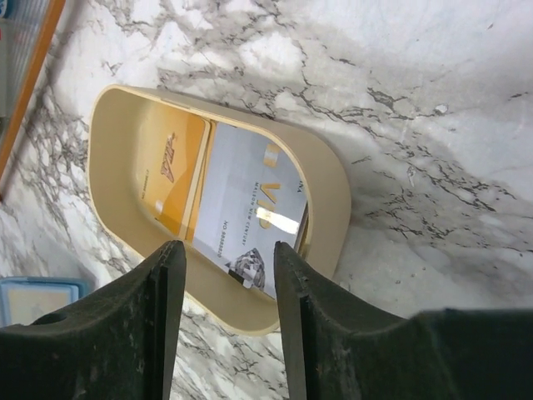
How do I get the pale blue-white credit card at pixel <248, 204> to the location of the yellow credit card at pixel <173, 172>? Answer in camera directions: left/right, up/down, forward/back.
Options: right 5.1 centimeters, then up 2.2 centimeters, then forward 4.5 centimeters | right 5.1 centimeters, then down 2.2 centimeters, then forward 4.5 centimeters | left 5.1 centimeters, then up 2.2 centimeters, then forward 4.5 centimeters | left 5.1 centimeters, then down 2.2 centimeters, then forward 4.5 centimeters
left 5.1 centimeters, then up 2.2 centimeters, then forward 4.5 centimeters
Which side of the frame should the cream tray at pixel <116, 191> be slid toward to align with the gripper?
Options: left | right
right
